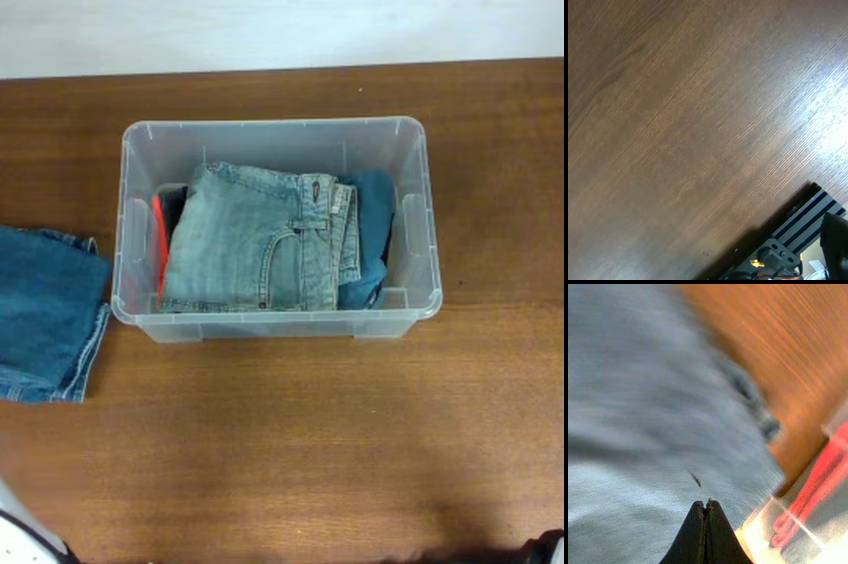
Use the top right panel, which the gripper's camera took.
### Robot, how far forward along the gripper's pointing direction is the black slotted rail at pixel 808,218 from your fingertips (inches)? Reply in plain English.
Looks like 8.8 in.

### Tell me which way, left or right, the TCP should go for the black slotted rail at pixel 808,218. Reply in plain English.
Right!

